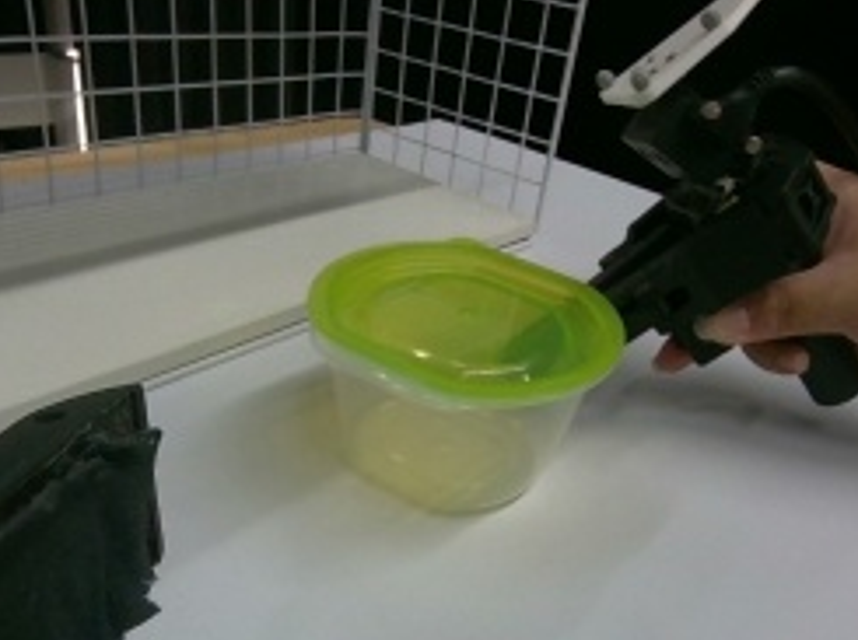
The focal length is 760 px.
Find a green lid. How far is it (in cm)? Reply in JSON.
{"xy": [467, 323], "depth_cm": 28.7}
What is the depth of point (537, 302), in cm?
28.2
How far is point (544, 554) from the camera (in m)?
0.253
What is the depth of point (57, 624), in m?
0.070
